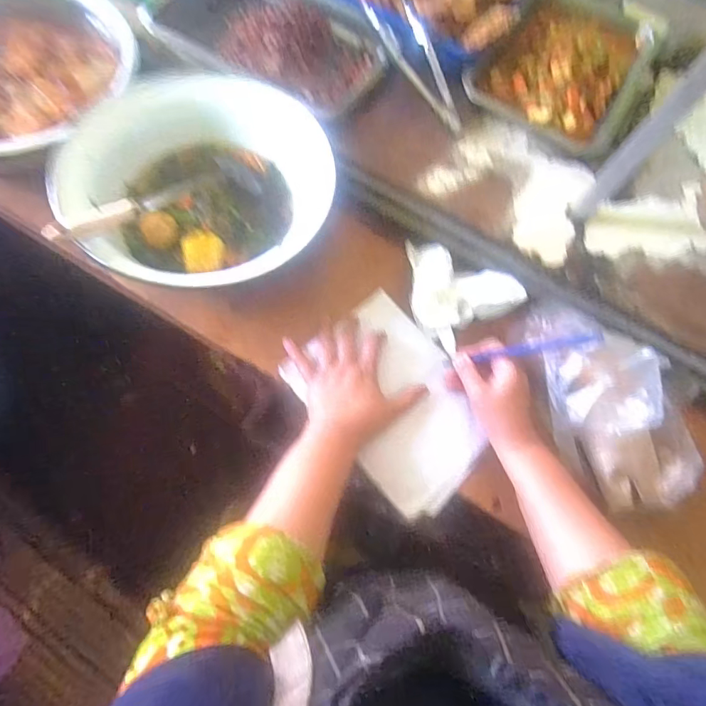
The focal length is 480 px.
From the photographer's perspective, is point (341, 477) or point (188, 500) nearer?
point (341, 477)

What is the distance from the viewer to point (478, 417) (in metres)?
0.506

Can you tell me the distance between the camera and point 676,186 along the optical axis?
645 mm

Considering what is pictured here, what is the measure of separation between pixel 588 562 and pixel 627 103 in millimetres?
598

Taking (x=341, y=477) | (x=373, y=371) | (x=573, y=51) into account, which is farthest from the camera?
(x=573, y=51)

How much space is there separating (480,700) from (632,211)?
0.595 m

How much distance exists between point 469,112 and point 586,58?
181 mm

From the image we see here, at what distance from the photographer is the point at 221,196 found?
0.585 metres

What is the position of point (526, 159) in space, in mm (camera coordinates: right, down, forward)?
(226, -254, 617)

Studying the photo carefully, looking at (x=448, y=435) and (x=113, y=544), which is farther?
(x=113, y=544)

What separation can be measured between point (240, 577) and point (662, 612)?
31.3 cm

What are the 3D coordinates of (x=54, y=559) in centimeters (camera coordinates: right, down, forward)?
(-60.0, 41.0, 98.2)

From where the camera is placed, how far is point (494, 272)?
22.61 inches

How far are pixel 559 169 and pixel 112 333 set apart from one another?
92.7 centimetres

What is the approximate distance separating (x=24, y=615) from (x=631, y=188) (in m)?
1.166

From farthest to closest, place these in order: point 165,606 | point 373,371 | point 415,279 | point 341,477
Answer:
1. point 415,279
2. point 373,371
3. point 341,477
4. point 165,606

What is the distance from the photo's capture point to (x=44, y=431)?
1.013 meters

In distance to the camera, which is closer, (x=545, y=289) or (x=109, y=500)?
(x=545, y=289)

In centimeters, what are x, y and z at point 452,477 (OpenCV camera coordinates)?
(10.4, 12.9, 51.4)

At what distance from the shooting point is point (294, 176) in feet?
1.962

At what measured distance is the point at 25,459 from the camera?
99.0cm

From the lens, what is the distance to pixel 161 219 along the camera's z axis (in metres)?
0.547

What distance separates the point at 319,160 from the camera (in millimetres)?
573
